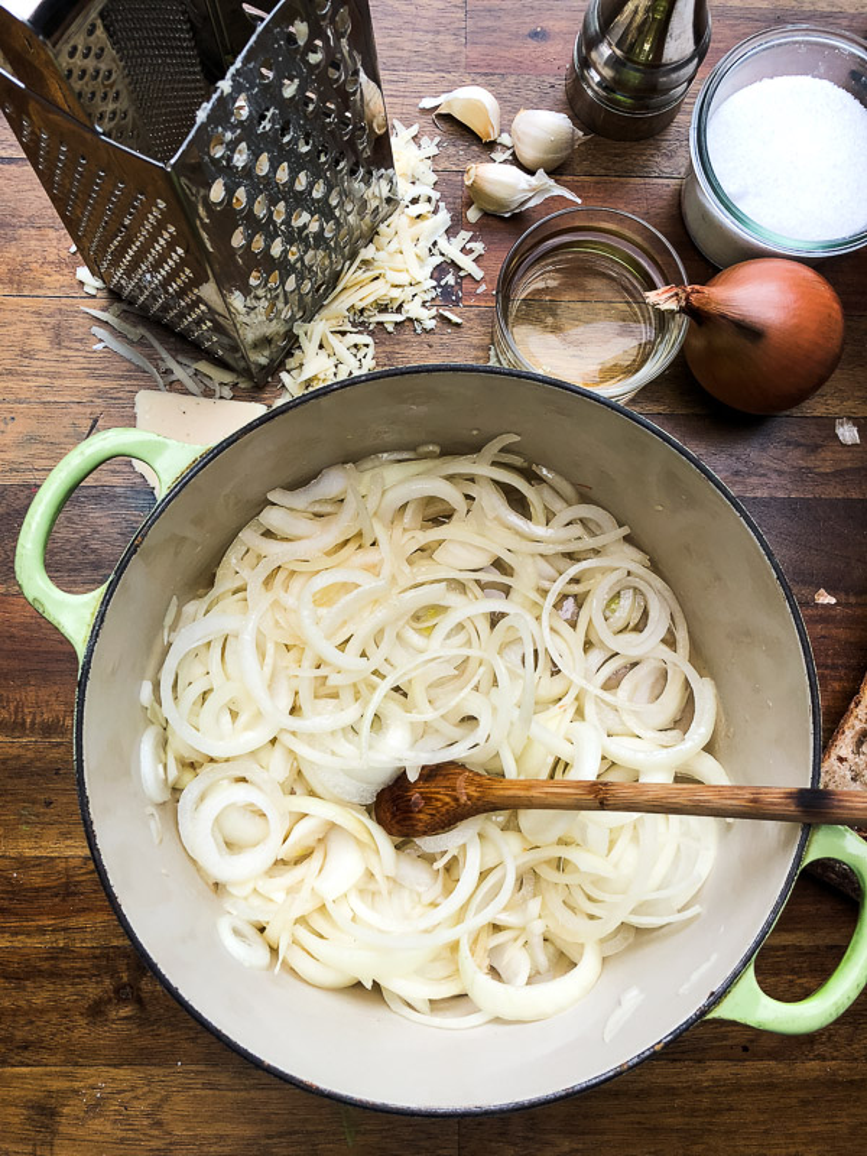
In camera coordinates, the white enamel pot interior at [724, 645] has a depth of 0.500 m.
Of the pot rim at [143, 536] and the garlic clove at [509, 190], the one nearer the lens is the pot rim.
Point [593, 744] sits 0.493 m from the camera.
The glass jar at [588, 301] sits 0.544 m from the camera.
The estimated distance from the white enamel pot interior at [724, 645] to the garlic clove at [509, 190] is 0.188 m.
